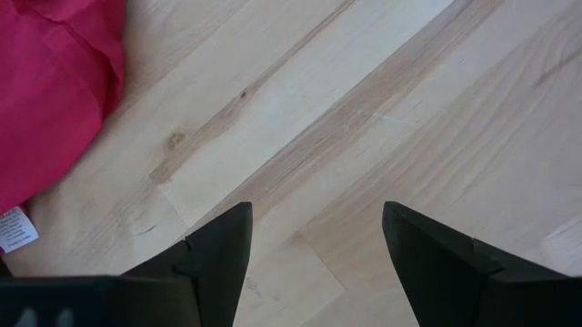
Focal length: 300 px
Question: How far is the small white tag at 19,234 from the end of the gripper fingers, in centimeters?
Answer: 23.8

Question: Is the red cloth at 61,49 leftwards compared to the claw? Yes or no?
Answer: Yes.

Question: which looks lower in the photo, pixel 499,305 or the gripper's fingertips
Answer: Pixel 499,305.

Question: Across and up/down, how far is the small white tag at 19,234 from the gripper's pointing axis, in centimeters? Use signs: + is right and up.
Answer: -21.2, -6.5

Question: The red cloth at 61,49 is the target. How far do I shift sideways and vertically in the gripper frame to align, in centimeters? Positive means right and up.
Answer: -15.5, 6.2

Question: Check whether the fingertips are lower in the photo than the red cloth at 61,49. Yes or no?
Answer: Yes.

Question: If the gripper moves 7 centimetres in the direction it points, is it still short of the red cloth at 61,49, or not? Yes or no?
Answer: Yes.

